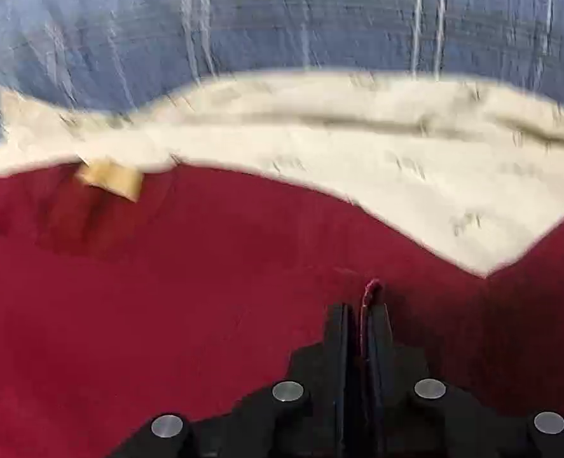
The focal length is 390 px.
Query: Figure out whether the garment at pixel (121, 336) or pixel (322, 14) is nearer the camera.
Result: Of pixel (322, 14) and the garment at pixel (121, 336), the one in front from the camera's view is the garment at pixel (121, 336).
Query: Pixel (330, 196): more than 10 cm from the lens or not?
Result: yes
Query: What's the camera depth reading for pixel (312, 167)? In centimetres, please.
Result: Pixel (312, 167) lies at roughly 22.5 cm from the camera.
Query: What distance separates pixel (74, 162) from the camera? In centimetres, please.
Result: The distance from the camera to pixel (74, 162) is 26.1 cm.
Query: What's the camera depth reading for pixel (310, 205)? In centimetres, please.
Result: As far as I can tell, pixel (310, 205) is 19.4 cm from the camera.
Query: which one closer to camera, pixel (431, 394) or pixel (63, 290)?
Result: Out of pixel (431, 394) and pixel (63, 290), closest to the camera is pixel (431, 394).
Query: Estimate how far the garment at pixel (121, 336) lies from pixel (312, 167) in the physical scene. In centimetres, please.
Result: The estimated distance from the garment at pixel (121, 336) to pixel (312, 167) is 13.9 cm.
